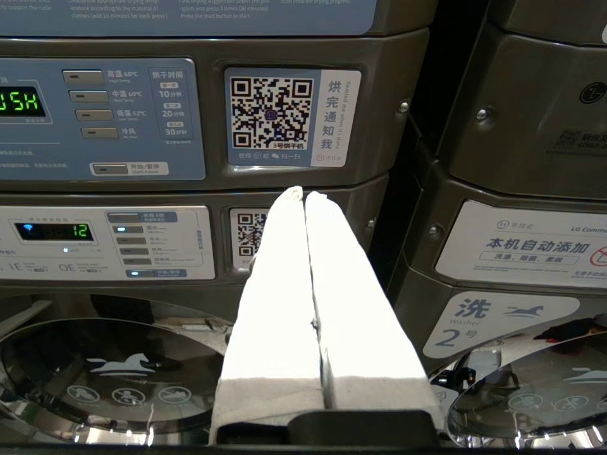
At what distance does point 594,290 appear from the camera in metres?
0.492

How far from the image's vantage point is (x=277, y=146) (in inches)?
13.57

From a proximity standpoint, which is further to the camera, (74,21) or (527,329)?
(527,329)

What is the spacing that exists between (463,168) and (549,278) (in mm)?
183

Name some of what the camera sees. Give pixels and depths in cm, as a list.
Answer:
- control panel (31, 119): 29.8 cm

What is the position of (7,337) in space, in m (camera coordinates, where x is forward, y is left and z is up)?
(0.526, 0.401, -0.149)

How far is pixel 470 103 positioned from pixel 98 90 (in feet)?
0.973

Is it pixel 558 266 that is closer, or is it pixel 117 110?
pixel 117 110

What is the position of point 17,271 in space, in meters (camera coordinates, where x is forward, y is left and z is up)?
(0.415, 0.304, -0.047)

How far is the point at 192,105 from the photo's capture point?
304 millimetres

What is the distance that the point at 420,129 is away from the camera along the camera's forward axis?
433 millimetres

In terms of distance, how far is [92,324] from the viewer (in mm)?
533

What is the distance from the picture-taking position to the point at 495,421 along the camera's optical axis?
0.775 meters

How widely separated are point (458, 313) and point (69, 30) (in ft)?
1.607

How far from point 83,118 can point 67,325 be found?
347 mm

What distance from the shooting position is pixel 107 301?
481 millimetres

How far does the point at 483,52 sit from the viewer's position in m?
0.339
